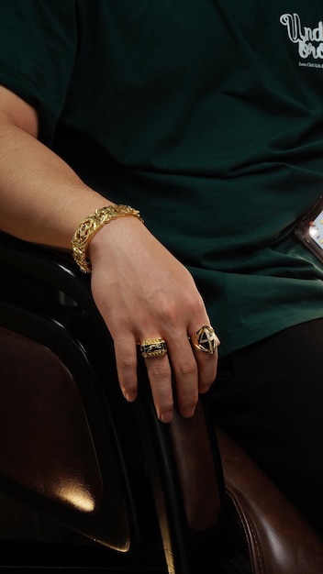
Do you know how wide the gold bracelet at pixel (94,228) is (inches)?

0.6

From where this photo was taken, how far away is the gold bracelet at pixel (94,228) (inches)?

37.0

